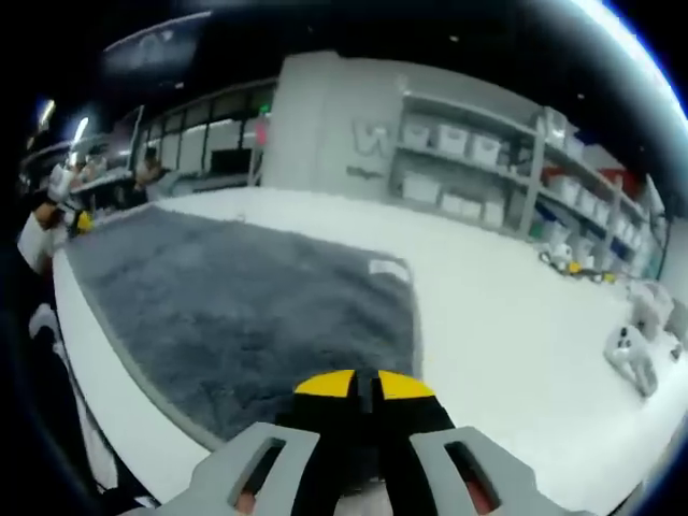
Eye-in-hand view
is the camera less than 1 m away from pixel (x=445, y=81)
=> No
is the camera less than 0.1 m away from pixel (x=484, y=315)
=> No
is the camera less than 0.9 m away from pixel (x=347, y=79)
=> No
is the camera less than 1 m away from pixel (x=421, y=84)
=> No
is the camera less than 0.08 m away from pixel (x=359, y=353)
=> No
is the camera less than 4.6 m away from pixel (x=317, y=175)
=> Yes
